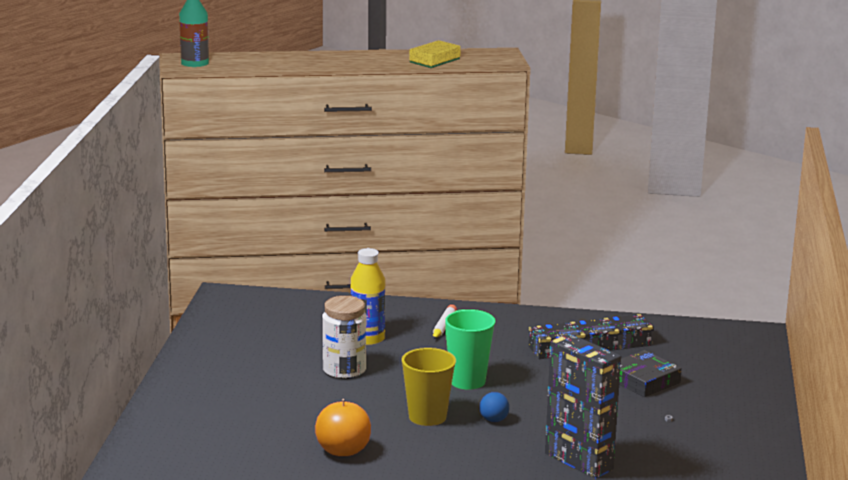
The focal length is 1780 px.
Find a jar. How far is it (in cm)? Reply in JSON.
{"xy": [344, 337], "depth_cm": 264.8}
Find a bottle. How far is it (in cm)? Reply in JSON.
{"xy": [370, 294], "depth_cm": 275.9}
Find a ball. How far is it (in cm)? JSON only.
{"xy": [494, 407], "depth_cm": 253.8}
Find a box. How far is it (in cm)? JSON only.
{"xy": [648, 373], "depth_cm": 265.8}
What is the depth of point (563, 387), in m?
2.418
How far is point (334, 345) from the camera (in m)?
2.656
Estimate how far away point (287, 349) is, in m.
2.771
